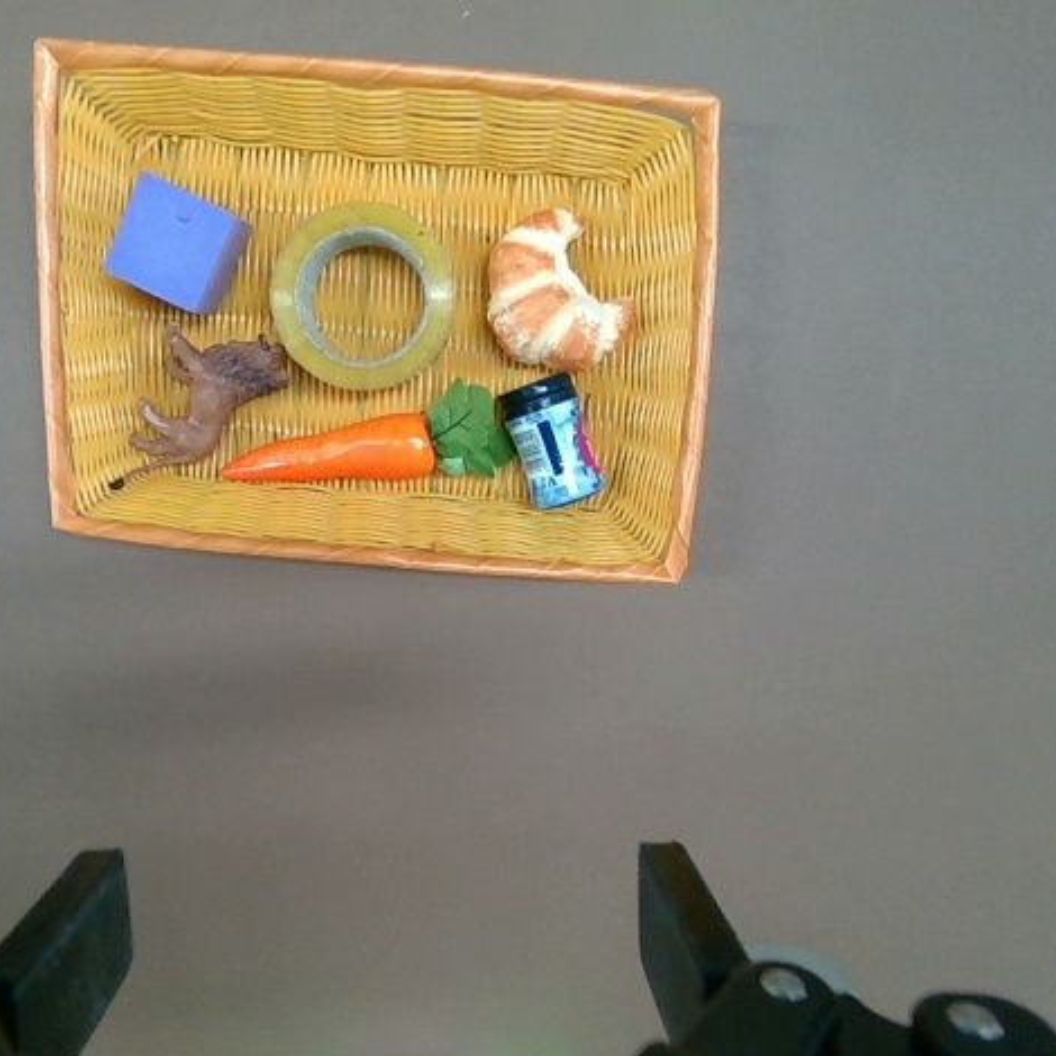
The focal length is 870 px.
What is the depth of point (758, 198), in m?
0.56
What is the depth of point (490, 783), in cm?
62.0
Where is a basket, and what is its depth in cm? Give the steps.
Position in the image: (275, 135)
Endpoints: (42, 291), (708, 336)
Apparent size = sqrt((708 - 42)**2 + (336 - 291)**2) = 668 px
Real size ~ 39.2 cm
Depth = focal length * real size / apparent size = 870 * 39.2 / 668 = 51.1 cm
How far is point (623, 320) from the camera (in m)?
0.54
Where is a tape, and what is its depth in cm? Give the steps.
Position in the image: (351, 225)
Endpoints: (362, 203), (362, 389)
Apparent size = 389 - 203 = 186 px
Real size ~ 11.3 cm
Depth = focal length * real size / apparent size = 870 * 11.3 / 186 = 52.9 cm
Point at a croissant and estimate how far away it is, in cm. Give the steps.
Position in the image: (544, 320)
Endpoints: (506, 235), (596, 363)
Apparent size = sqrt((596 - 506)**2 + (363 - 235)**2) = 156 px
Real size ~ 9.7 cm
Depth = focal length * real size / apparent size = 870 * 9.7 / 156 = 54.1 cm
